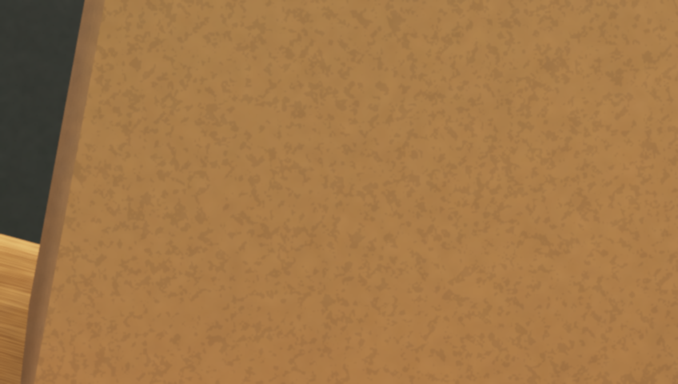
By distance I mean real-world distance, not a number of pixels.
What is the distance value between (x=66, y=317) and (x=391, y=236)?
98 millimetres

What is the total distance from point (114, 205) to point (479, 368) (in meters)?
0.12

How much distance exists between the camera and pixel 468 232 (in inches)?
23.26

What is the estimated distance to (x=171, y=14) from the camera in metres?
0.57

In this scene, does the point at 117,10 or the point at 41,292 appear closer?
the point at 117,10

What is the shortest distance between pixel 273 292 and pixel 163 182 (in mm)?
46

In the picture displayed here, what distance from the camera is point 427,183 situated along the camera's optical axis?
0.59m

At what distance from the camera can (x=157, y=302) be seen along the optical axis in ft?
1.91

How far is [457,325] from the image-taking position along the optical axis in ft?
1.95

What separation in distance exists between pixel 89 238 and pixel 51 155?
2.59 meters

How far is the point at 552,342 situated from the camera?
599 millimetres

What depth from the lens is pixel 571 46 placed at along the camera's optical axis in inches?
23.09

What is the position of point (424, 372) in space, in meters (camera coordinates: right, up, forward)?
(0.026, -0.054, 0.595)

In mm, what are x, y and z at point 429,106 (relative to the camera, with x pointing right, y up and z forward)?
(27, 25, 584)

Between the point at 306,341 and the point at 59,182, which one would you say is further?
the point at 59,182

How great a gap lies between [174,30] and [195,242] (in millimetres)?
62

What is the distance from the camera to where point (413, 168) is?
58.6cm

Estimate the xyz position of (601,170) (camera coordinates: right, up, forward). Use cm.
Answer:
(7.9, 0.6, 59.3)

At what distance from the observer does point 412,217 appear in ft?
1.93

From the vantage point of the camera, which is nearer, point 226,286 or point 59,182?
point 226,286

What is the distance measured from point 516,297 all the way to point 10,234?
2.59 meters
